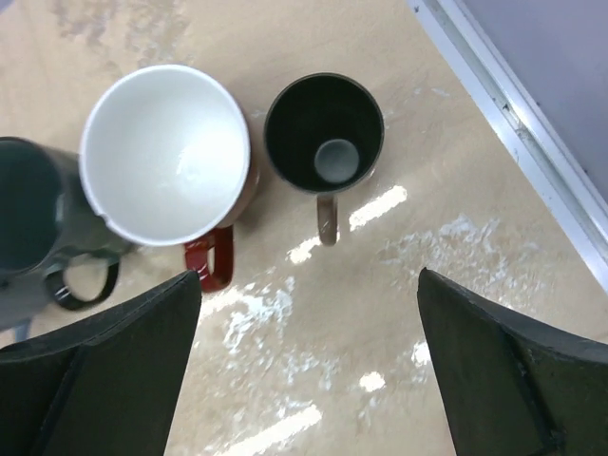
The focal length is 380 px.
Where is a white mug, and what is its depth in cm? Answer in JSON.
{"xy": [169, 171], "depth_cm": 27.6}
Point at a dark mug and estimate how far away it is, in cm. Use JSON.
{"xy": [49, 227], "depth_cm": 28.0}
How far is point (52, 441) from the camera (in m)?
0.068
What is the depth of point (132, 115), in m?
0.243
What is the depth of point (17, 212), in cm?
27.4
